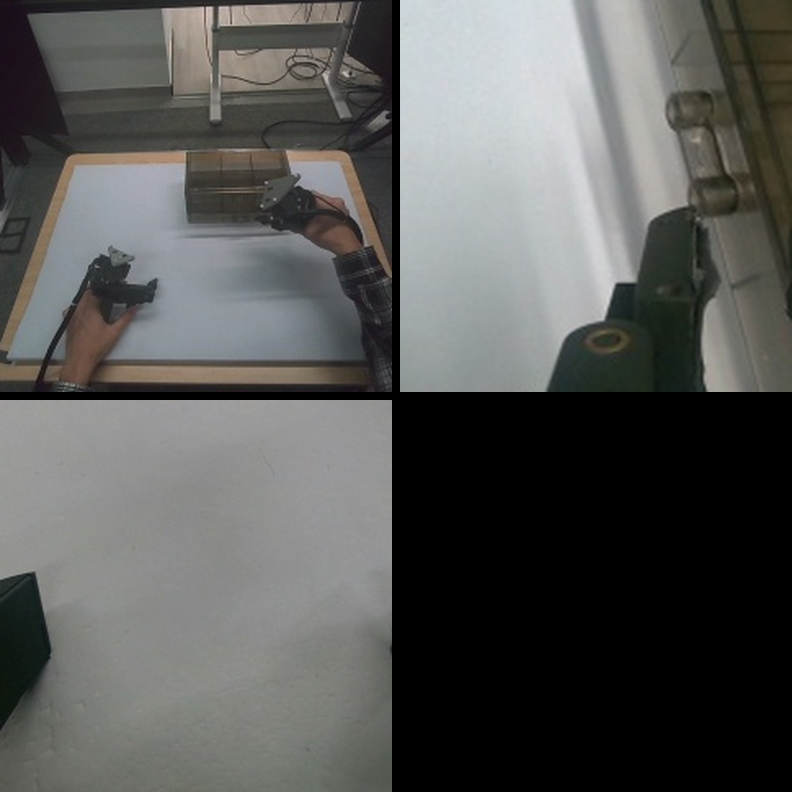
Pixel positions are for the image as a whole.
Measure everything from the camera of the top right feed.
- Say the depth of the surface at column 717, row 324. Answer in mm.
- Around 185mm.
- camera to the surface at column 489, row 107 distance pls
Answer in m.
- I'd say 0.197m.
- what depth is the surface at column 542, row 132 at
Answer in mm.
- Its depth is about 197mm.
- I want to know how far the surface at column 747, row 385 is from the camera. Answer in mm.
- The surface at column 747, row 385 sits about 181mm away.
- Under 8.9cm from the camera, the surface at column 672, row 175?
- No
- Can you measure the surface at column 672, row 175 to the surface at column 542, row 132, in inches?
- The distance is about 1.9in.
